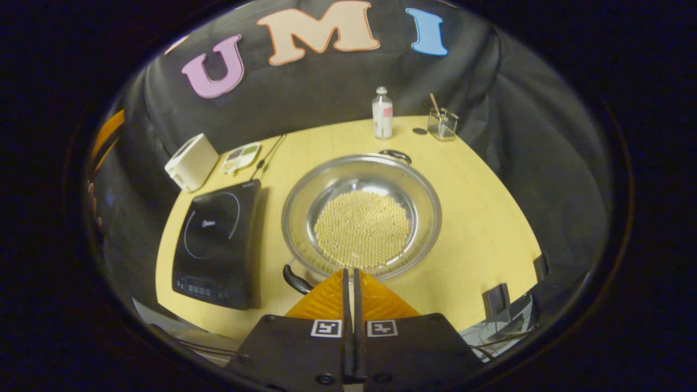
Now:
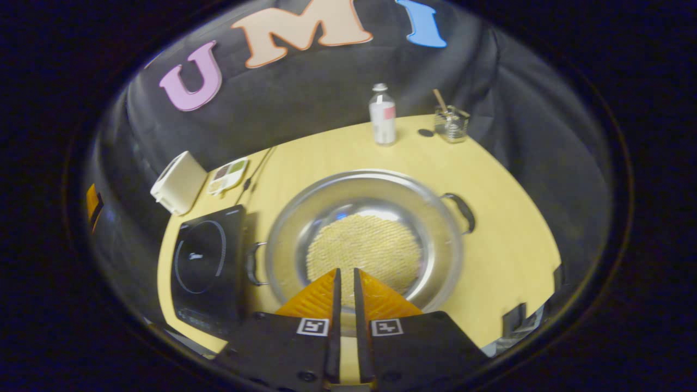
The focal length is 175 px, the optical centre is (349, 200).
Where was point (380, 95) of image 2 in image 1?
[381, 96]
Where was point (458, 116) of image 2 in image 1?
[449, 118]
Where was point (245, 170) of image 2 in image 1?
[258, 153]
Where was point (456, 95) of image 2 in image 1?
[451, 99]
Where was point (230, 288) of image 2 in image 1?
[241, 247]
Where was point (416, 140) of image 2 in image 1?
[411, 136]
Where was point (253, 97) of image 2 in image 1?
[271, 90]
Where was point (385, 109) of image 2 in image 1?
[384, 109]
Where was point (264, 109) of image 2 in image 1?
[280, 101]
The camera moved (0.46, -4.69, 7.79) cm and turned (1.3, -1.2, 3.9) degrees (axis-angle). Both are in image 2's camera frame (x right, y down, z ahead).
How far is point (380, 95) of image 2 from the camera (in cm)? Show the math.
Same point in image 1: (381, 96)
Lens distortion: too large to triangulate
Depth ≈ 35.0 cm
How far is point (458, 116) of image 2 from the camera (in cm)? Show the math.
Same point in image 1: (449, 118)
Lens distortion: too large to triangulate
Depth ≈ 37.2 cm
